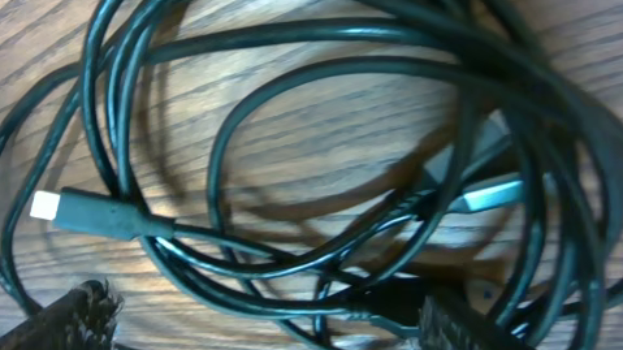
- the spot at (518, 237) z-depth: 13 centimetres
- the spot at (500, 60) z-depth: 10 centimetres
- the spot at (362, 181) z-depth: 13 centimetres
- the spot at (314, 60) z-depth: 12 centimetres
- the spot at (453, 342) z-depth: 8 centimetres
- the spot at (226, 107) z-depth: 13 centimetres
